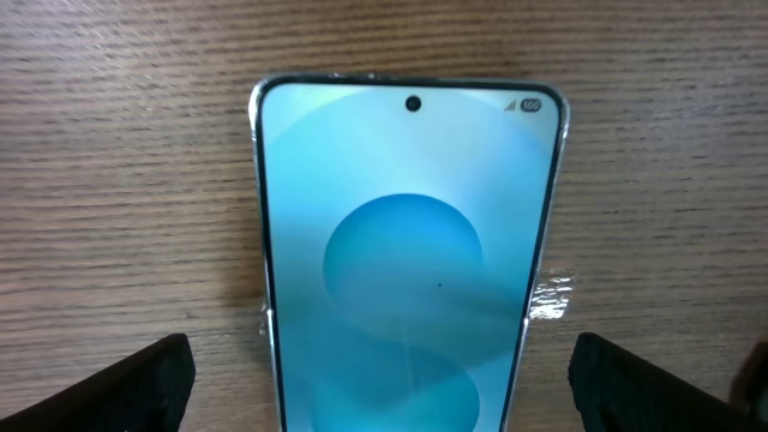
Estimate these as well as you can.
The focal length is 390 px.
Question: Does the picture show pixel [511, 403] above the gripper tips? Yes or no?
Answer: no

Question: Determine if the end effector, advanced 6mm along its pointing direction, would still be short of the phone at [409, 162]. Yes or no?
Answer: yes

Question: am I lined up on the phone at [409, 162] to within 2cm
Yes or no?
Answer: no

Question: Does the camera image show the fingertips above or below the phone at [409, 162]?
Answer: below

